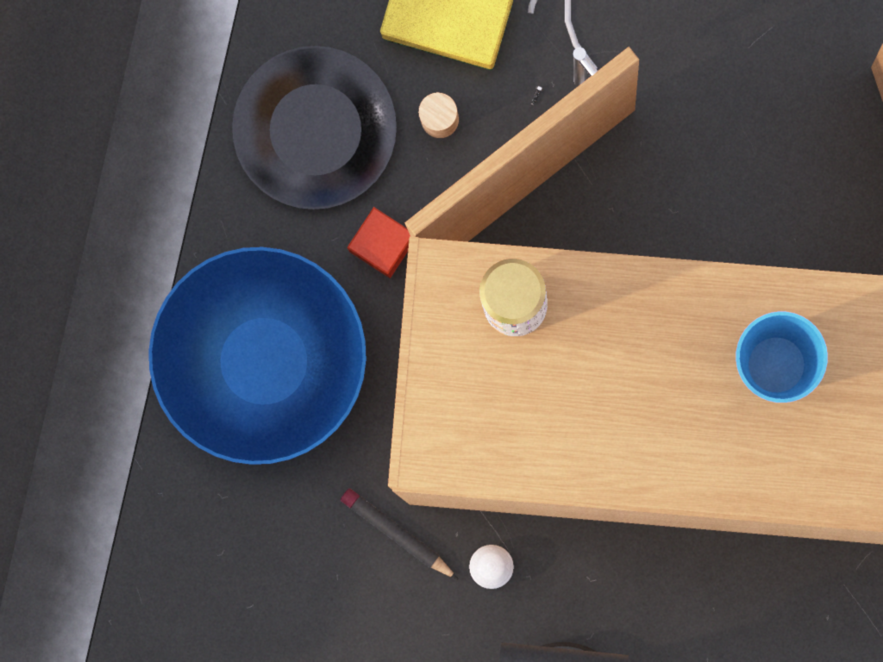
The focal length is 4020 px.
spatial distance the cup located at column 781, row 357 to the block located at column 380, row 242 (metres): 0.5
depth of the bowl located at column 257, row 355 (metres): 3.7
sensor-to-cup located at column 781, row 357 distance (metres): 3.3
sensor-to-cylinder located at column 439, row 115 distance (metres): 3.6
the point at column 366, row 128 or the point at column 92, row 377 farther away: point at column 92, row 377
